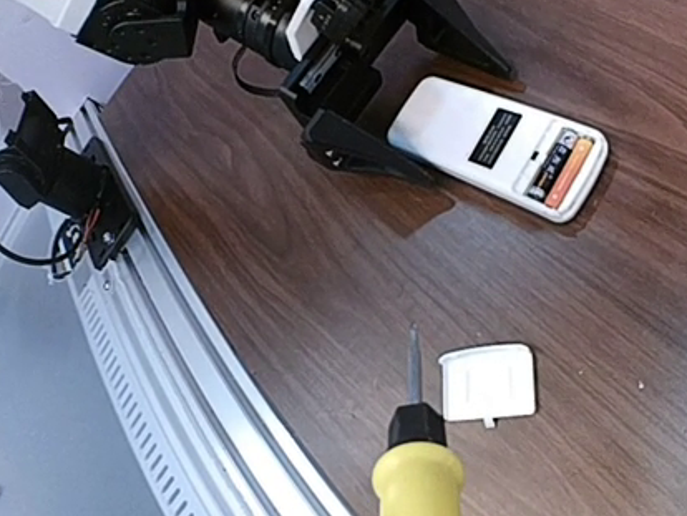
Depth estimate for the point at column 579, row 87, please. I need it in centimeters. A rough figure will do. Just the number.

30

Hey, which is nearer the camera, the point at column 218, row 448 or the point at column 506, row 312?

point at column 506, row 312

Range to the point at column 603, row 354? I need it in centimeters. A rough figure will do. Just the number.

25

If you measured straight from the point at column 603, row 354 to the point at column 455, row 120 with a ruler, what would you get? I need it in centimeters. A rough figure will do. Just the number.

16

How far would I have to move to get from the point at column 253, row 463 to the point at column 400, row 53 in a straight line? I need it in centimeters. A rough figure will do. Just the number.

30

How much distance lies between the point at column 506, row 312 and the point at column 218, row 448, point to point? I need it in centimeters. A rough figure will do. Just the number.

21

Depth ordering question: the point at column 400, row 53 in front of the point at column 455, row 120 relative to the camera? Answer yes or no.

No

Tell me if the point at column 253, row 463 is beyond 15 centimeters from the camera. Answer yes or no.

Yes

